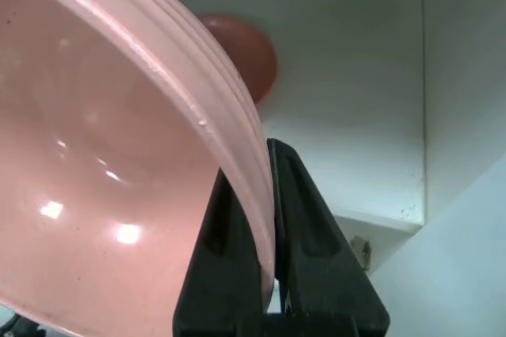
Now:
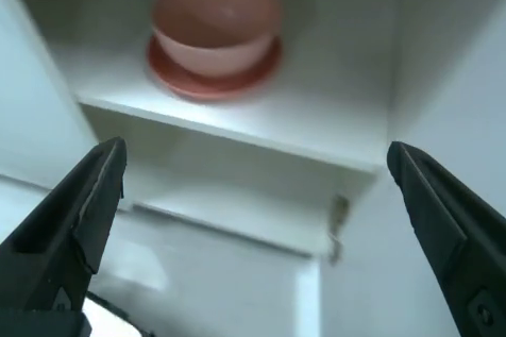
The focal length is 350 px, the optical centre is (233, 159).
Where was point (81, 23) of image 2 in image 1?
hidden
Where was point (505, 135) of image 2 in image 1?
out of view
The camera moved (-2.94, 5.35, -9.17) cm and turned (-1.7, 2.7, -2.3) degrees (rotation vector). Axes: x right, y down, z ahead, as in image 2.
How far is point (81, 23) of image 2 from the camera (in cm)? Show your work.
Match in image 1: hidden, so can't triangulate
Depth ≈ 49.6 cm
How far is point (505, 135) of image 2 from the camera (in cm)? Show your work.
Match in image 1: out of view, so can't triangulate
Depth ≈ 16.6 cm
